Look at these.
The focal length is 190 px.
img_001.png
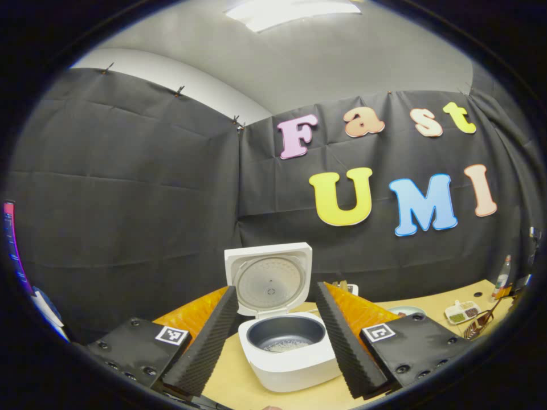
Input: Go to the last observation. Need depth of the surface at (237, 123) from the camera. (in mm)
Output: 1460 millimeters.
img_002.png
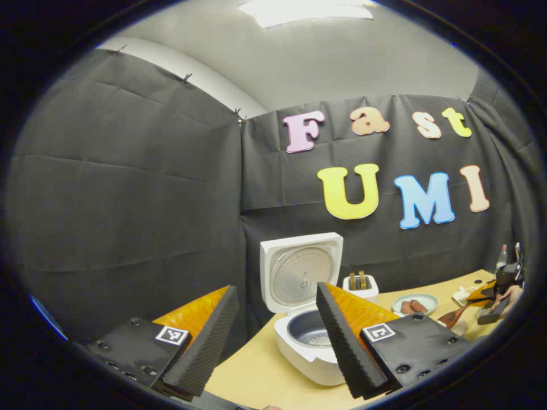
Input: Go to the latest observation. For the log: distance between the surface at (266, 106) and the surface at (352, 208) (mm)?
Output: 2942 millimeters.
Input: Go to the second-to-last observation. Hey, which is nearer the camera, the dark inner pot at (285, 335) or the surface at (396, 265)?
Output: The dark inner pot at (285, 335).
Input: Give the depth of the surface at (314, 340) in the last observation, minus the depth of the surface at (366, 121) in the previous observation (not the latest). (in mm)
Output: -483 millimeters.
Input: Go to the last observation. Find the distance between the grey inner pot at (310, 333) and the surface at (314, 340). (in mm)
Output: 37 millimeters.
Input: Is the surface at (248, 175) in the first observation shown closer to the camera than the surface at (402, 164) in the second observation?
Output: No.
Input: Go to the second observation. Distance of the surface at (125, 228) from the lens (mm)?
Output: 508 millimeters.
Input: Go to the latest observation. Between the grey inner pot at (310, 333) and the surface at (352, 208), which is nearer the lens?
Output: The grey inner pot at (310, 333).
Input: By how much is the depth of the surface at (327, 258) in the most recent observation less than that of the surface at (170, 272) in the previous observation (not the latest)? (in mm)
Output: 234 millimeters.
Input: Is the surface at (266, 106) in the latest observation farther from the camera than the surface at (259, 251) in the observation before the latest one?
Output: Yes.
